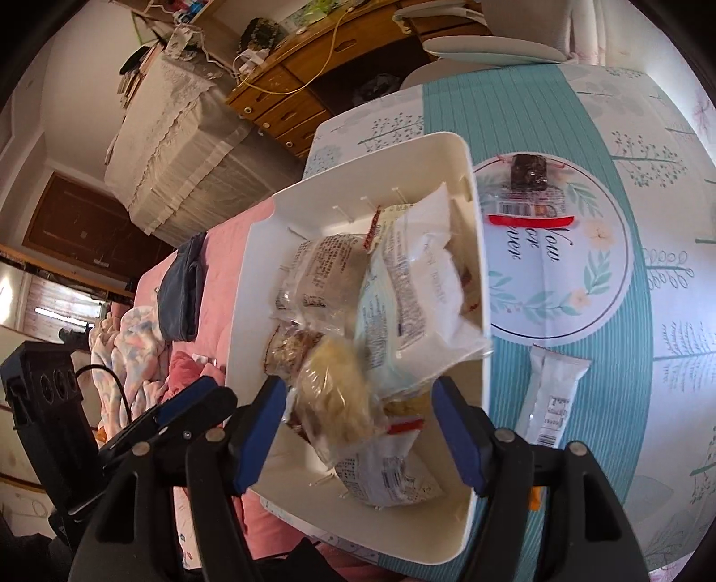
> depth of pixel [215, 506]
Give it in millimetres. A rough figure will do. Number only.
47
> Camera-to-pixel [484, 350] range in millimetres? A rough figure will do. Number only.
130
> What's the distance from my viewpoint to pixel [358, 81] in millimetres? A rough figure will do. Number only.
1109
